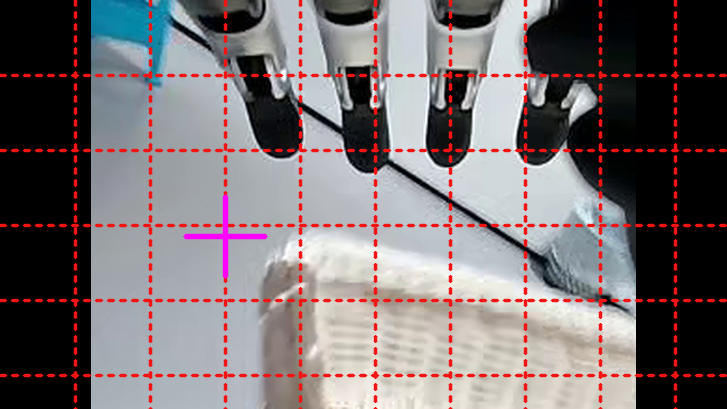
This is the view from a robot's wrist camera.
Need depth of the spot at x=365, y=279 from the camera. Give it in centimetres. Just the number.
27.4
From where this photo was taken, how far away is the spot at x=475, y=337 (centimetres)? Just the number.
29.3
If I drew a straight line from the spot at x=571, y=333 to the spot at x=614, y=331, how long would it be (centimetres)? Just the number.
3.4
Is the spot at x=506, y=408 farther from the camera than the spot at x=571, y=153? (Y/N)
Y
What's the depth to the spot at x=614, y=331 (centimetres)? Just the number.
33.1
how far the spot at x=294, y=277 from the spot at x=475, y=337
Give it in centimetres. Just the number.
10.1
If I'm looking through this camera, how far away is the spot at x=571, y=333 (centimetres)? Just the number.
31.5
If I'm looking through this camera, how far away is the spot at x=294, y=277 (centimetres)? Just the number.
26.0
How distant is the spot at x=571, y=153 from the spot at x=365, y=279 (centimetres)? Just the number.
20.9
